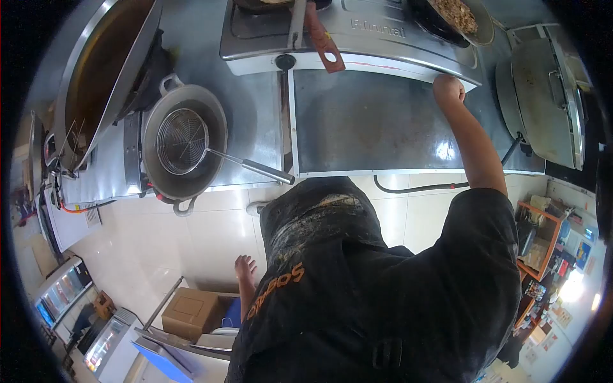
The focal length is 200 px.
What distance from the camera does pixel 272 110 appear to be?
44.0cm

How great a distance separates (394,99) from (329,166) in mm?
255

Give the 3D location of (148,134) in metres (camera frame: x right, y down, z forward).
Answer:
(-0.452, -0.165, 0.385)

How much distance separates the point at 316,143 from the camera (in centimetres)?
47.2

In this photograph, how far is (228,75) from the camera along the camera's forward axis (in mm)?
426

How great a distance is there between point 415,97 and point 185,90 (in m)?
0.604

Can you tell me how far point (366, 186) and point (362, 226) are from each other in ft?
3.860

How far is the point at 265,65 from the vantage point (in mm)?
359

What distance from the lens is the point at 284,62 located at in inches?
13.80

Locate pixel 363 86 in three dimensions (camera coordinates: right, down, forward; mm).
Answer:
(132, -273, 436)

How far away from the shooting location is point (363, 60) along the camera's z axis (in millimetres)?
367

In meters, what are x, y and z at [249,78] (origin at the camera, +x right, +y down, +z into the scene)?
(-0.159, -0.295, 0.420)

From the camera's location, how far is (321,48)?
244 mm

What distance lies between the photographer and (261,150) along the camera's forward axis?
46.0cm

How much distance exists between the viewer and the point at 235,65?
1.138 ft
